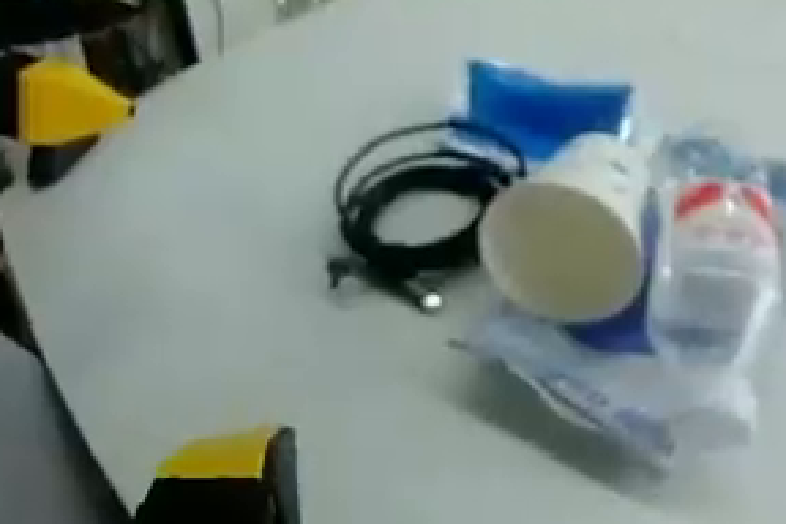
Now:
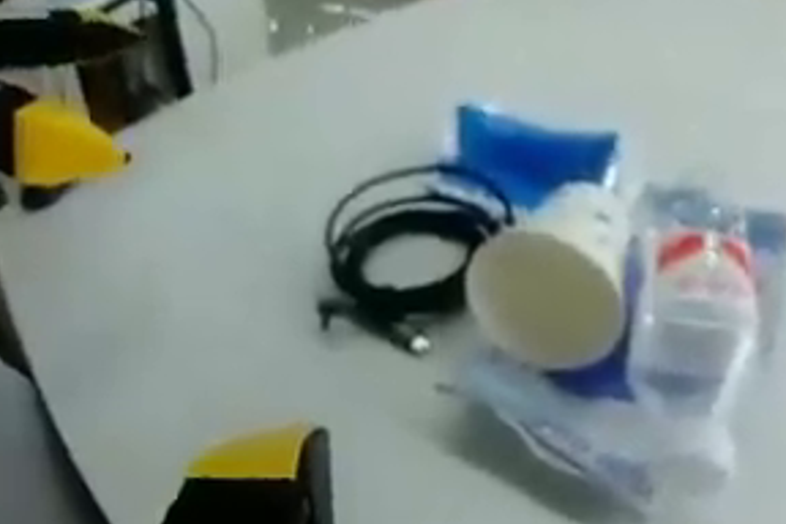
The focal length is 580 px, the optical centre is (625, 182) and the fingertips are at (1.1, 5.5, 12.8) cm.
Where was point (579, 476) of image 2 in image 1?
[596, 431]
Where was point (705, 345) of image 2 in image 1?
[725, 296]
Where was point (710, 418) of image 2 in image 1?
[731, 371]
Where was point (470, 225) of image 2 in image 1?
[482, 179]
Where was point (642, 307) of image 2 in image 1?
[660, 257]
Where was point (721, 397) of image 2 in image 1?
[742, 349]
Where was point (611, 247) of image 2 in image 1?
[628, 197]
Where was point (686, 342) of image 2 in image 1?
[705, 293]
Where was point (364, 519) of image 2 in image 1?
[372, 482]
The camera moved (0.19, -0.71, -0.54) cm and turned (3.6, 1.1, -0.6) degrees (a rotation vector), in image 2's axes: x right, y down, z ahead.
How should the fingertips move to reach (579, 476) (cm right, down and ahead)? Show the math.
Match in image 1: (596, 431)
Lens distortion: too large to triangulate
Depth by eye ≈ 20.2 cm
Right of the camera ≈ -1.8 cm
Down from the camera ≈ 11.3 cm
From the fingertips = (right, down, depth) - fingertips = (-1.8, 11.3, 20.2) - (1.1, 5.5, 12.8) = (-2.9, 5.8, 7.4) cm
Would closing now pinch that exact spot? no
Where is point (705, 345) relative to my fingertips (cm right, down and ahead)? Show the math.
Match in image 1: (725, 296)
Lens distortion: too large to triangulate
Depth by eye ≈ 22.4 cm
Right of the camera ≈ 3.2 cm
Down from the camera ≈ 6.5 cm
From the fingertips = (right, down, depth) - fingertips = (3.2, 6.5, 22.4) - (1.1, 5.5, 12.8) = (2.1, 1.0, 9.6) cm
Would closing now pinch that exact spot? no
